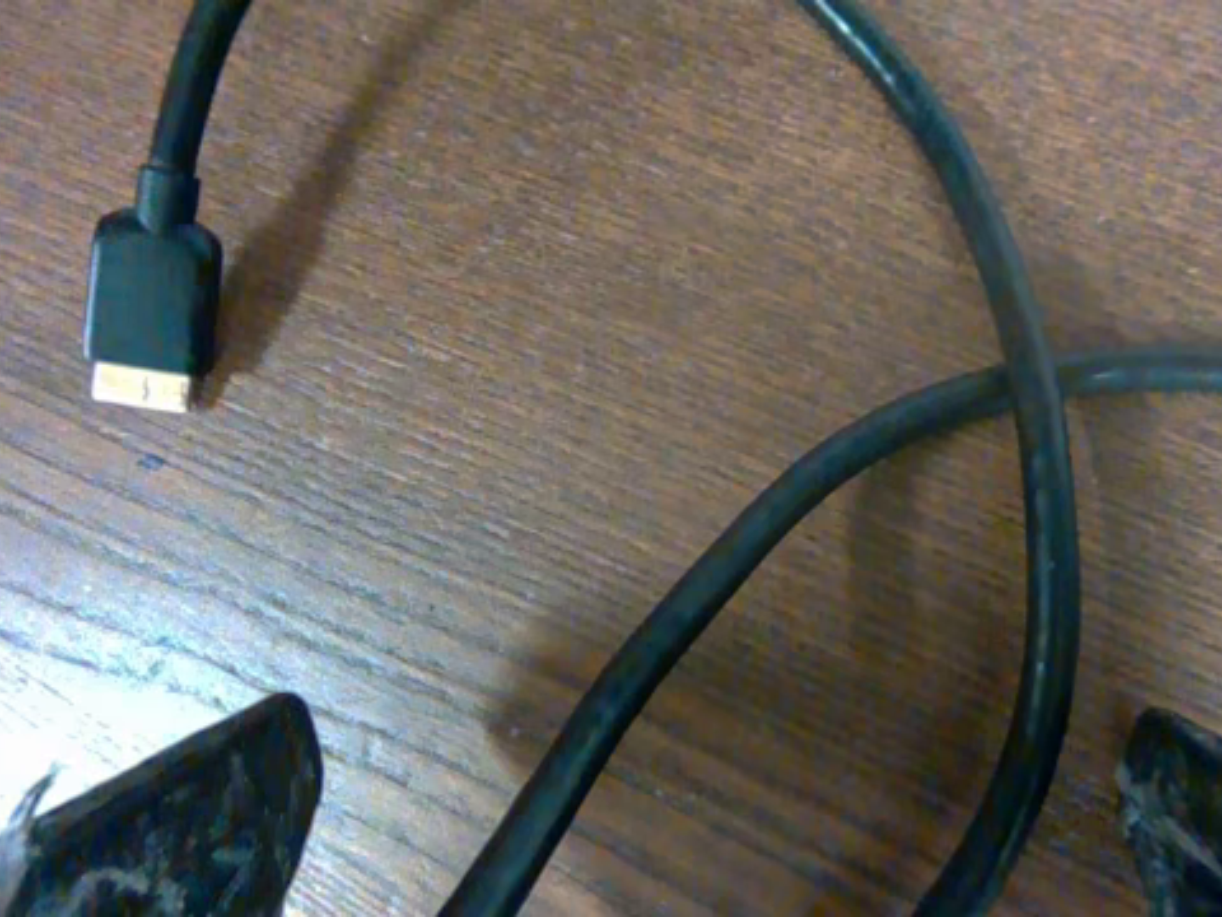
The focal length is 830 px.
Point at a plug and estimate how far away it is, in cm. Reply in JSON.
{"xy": [159, 255], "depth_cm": 11.9}
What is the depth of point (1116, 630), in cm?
10.3
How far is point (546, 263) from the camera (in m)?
0.123
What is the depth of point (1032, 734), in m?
0.099
